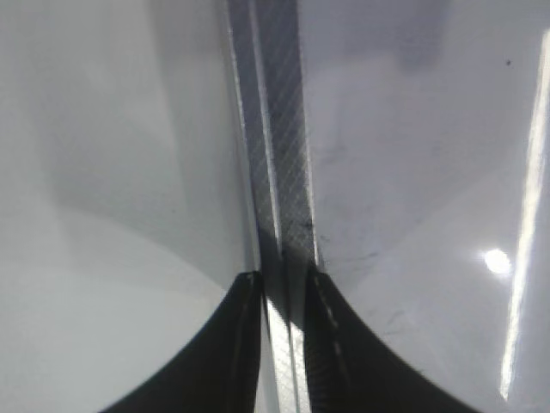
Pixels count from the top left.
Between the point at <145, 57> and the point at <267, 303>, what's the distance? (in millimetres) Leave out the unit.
73

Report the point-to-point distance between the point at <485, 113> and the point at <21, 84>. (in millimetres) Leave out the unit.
110

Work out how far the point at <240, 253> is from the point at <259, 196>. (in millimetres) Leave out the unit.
19

